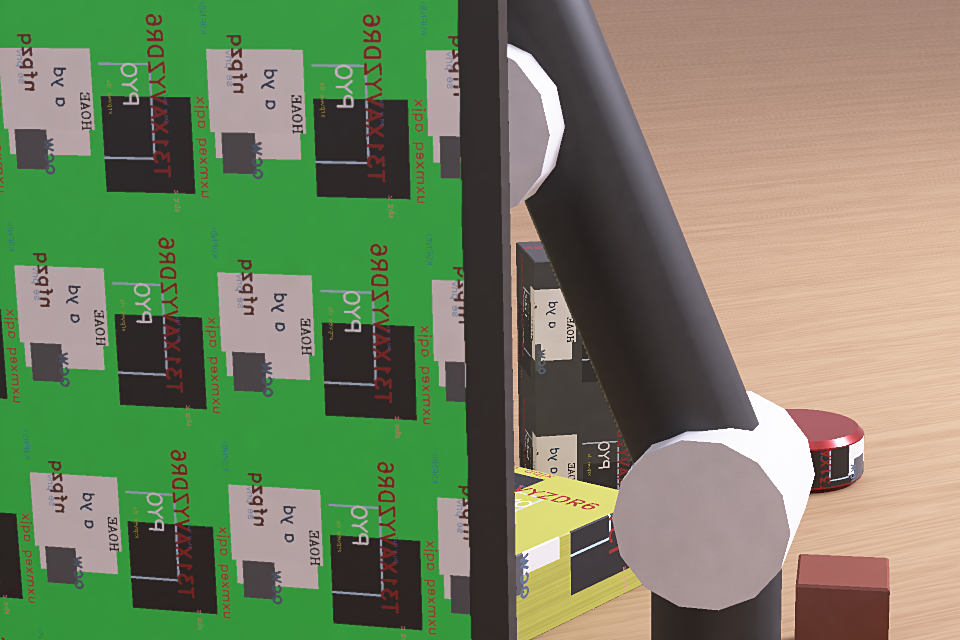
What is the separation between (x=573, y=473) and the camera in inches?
50.04

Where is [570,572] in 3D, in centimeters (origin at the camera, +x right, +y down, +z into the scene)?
(4.9, 13.6, 108.6)

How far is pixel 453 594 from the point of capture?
464 mm

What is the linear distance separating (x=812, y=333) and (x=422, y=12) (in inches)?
51.65

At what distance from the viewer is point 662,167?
101.77 inches

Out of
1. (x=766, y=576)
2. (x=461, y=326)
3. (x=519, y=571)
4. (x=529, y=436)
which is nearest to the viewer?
(x=461, y=326)

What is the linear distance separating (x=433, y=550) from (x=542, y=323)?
78.6 cm

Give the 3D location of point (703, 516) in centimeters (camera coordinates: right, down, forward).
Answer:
(8.5, 7.5, 76.3)

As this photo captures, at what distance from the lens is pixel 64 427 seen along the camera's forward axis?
479 millimetres

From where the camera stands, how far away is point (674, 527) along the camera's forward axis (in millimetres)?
767

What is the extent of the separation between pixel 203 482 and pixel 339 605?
0.043m

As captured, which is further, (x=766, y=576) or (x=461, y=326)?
(x=766, y=576)

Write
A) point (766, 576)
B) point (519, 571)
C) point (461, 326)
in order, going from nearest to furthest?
1. point (461, 326)
2. point (766, 576)
3. point (519, 571)

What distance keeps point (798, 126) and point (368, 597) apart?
2526mm

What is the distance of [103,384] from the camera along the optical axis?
47.4 cm

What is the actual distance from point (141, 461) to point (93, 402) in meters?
0.018

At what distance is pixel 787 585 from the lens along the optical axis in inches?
44.78

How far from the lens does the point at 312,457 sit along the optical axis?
0.465 m

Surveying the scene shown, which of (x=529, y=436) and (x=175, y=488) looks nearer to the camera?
(x=175, y=488)

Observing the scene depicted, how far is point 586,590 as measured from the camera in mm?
1100

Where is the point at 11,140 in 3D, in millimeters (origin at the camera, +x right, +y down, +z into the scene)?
(-108, -42, 465)

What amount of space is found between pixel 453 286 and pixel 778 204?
1.900m

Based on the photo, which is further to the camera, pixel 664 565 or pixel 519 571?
pixel 519 571
